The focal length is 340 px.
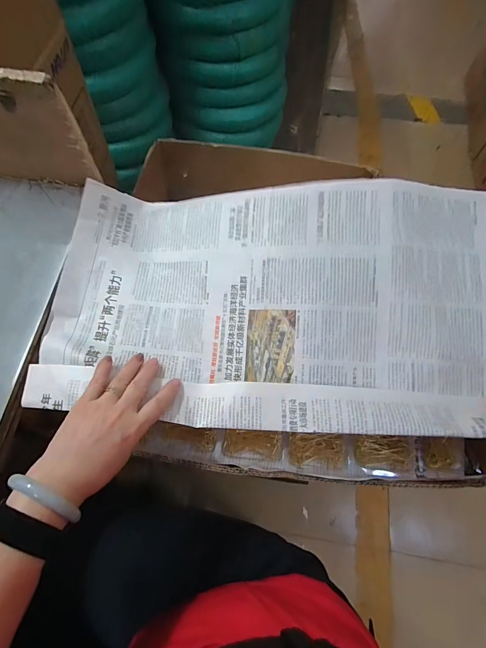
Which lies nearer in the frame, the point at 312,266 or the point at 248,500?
the point at 312,266

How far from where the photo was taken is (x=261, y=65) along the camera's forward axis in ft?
4.063

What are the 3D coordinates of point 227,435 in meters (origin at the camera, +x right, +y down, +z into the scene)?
(-0.021, 0.145, 0.426)

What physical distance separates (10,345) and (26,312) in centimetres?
4.5

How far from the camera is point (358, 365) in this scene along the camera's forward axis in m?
0.402

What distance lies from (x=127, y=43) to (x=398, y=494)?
1615 mm

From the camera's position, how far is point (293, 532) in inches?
38.05

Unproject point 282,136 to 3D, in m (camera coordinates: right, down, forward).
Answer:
(0.195, -0.950, 1.816)

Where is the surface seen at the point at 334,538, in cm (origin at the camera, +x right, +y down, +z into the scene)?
(26.9, 63.8, 97.3)

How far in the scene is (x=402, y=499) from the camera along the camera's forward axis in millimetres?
1050

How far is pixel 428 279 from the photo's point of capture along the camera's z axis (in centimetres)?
42.1

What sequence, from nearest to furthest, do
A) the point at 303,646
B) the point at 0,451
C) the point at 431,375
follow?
1. the point at 303,646
2. the point at 0,451
3. the point at 431,375

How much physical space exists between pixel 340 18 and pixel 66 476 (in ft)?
9.533

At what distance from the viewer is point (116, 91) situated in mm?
1098

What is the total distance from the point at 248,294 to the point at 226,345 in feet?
0.230

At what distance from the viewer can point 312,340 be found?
1.321 ft

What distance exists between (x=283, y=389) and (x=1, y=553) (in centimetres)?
28.8

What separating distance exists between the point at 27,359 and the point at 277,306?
303mm

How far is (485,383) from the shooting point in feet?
1.334

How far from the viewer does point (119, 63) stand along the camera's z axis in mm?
1065

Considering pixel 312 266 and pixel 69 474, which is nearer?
pixel 69 474

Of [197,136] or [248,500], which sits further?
[197,136]

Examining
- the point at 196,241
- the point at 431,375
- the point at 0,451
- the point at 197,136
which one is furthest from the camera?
the point at 197,136
